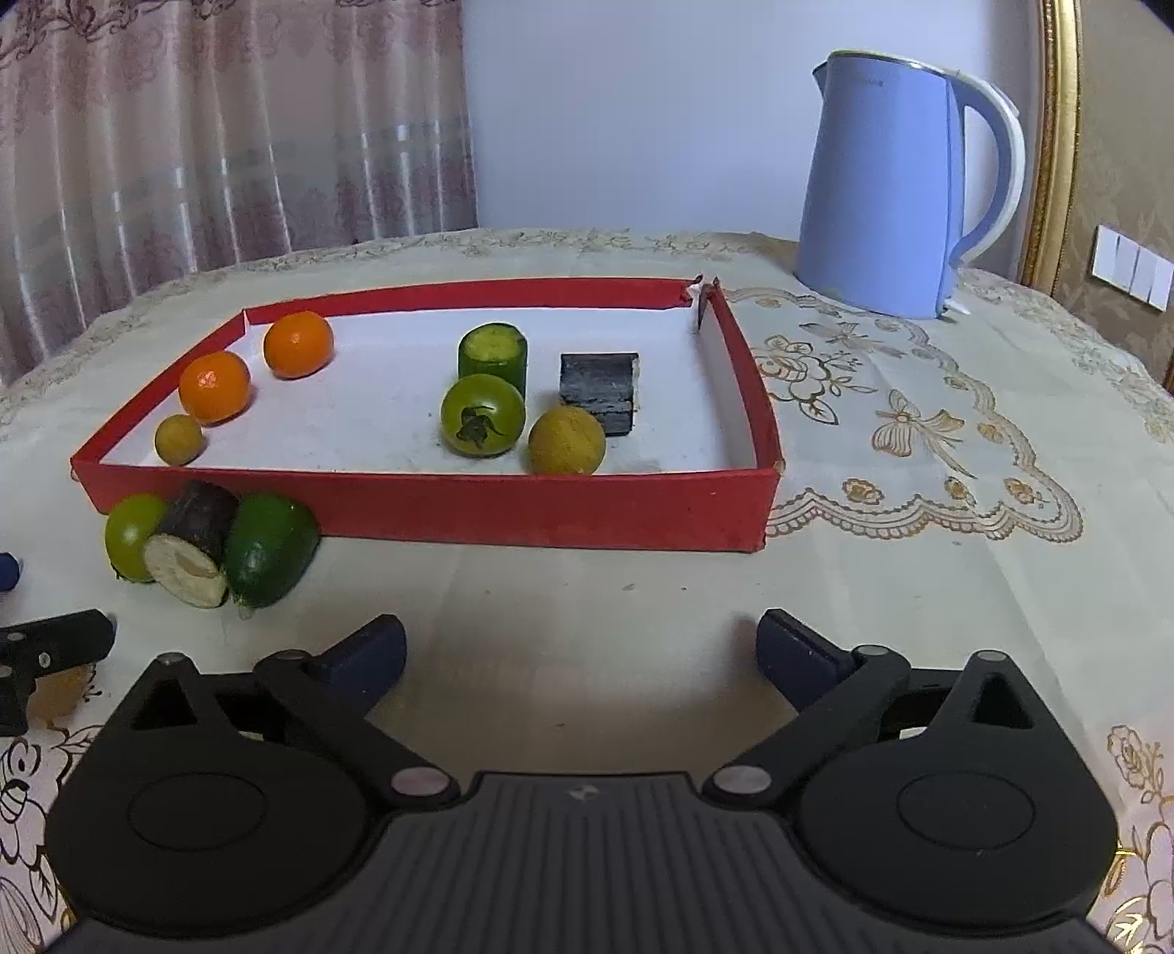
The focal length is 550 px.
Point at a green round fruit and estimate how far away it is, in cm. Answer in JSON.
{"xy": [483, 409], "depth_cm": 20.9}
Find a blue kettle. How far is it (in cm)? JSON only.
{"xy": [882, 243], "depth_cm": 36.9}
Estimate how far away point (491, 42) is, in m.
0.948
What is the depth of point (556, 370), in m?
0.286
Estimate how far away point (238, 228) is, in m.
0.826
